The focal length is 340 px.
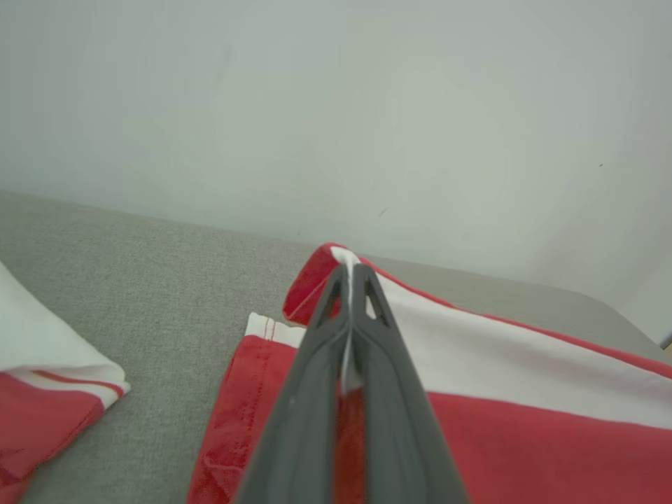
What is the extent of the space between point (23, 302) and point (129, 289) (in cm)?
5.8

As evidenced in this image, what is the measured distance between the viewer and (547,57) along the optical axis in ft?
1.527

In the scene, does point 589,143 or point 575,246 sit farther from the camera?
point 575,246

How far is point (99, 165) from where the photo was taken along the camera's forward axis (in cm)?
39.4

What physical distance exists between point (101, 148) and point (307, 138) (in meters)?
0.240

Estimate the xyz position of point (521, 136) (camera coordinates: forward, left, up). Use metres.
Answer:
(0.522, -0.291, 0.182)

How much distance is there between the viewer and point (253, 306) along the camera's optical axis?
0.238 metres

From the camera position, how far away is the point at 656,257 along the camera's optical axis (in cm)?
79.9

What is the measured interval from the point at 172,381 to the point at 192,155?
320mm

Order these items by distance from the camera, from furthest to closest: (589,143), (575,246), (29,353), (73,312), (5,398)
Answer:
(575,246), (589,143), (73,312), (29,353), (5,398)

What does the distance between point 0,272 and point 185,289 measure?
94 millimetres

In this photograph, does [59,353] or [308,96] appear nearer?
[59,353]

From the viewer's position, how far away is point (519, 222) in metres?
0.620

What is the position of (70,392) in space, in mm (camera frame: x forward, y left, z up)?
(133, 104, -55)

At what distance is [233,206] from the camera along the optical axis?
0.464 metres

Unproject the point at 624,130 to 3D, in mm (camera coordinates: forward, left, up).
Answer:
(564, -505, 213)

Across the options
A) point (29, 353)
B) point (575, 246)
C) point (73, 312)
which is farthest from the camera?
point (575, 246)

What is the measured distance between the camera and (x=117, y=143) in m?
0.386

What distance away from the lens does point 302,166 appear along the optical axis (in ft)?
1.508

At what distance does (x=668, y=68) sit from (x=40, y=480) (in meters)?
0.867

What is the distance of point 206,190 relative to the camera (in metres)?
0.443

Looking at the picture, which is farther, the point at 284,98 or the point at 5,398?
the point at 284,98

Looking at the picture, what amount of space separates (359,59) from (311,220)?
0.735ft
